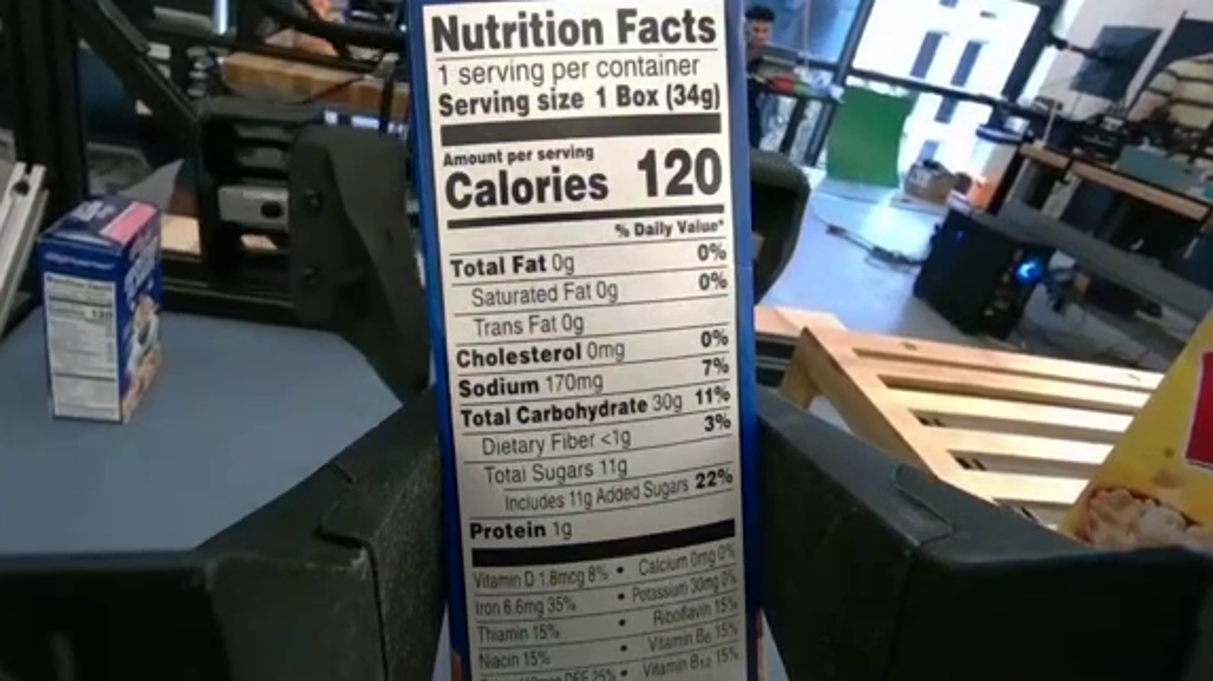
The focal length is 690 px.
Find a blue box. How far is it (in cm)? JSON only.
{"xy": [98, 250], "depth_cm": 36.3}
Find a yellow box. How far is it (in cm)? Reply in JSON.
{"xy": [1152, 500], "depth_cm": 18.5}
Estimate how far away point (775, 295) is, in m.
2.824
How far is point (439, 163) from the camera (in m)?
0.080
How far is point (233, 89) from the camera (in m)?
1.272
